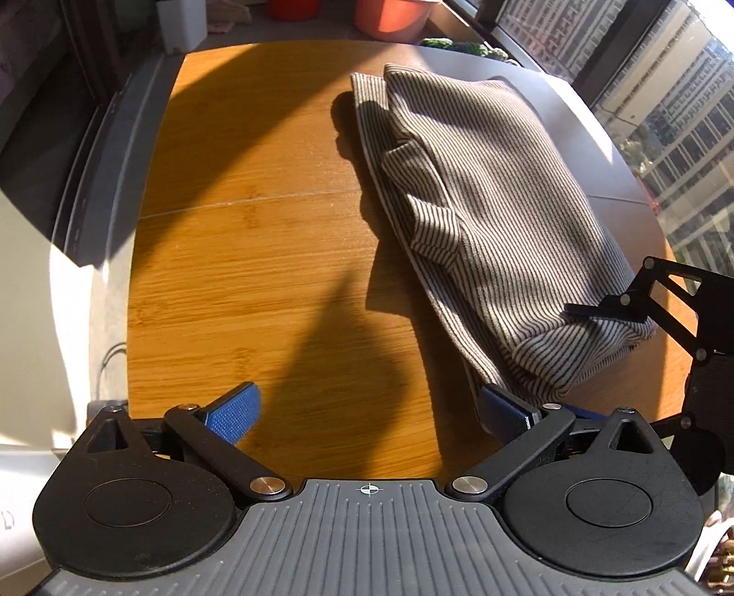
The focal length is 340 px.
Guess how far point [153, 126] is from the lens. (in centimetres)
87.2 cm
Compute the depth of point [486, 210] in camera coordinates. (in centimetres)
22.4 cm
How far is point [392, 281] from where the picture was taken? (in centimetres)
22.5 cm
